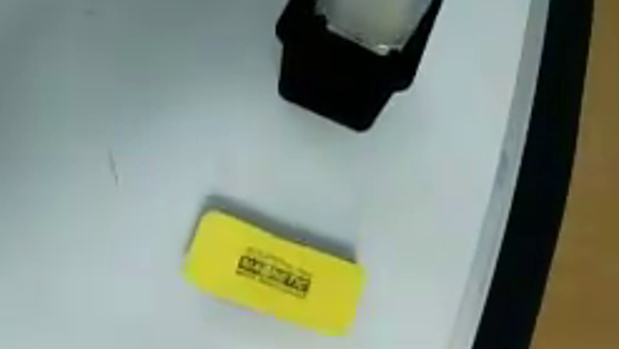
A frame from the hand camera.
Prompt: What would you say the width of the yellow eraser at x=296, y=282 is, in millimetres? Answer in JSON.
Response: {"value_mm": 45}

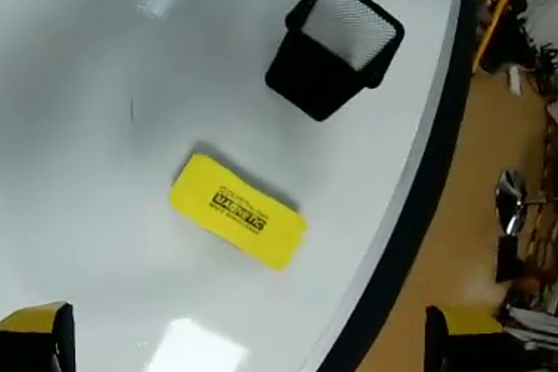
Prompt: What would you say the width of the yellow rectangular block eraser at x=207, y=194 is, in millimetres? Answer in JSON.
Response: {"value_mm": 45}

